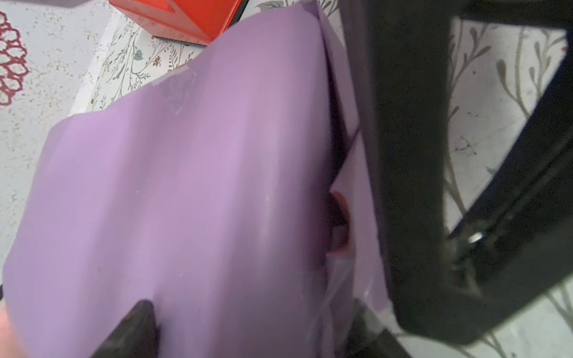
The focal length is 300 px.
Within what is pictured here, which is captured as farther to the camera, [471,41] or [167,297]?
[471,41]

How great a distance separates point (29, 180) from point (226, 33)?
19.20 inches

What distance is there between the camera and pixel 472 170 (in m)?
0.13

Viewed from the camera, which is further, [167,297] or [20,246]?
[20,246]

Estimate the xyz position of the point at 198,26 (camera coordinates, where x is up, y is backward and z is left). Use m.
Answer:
(0.116, -0.229, 0.072)

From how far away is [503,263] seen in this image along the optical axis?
0.199 ft

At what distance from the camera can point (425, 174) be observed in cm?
5.1

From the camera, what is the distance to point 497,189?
0.223 ft

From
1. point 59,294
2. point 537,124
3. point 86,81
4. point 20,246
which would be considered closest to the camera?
point 537,124

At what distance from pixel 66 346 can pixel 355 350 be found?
11.4cm

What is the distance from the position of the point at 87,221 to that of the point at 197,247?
0.08 m

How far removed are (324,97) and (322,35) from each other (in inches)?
0.80

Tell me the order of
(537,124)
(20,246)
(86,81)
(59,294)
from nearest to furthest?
(537,124)
(59,294)
(20,246)
(86,81)

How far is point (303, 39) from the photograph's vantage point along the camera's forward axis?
0.09 metres

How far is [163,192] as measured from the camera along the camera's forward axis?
110mm

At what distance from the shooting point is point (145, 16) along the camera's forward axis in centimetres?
27.4

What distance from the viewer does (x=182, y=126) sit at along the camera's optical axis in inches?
4.43

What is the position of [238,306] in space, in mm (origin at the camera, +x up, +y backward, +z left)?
(-28, -76, 12)

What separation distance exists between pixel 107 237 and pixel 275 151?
0.09 meters

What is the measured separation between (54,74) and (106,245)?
46.6 centimetres

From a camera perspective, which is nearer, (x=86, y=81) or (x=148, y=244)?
(x=148, y=244)

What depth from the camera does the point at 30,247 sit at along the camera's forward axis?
16.3cm

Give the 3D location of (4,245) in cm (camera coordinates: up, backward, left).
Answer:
(-8.9, -40.4, 40.3)
